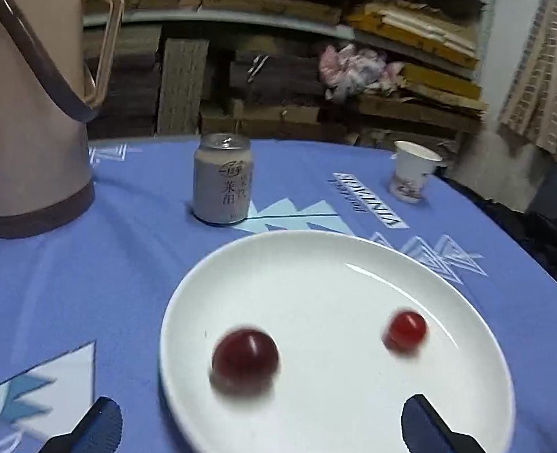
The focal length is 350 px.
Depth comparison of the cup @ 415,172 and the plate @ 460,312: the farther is the cup.
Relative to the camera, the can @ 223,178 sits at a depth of 13.9 inches.
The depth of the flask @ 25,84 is 10.0 inches.
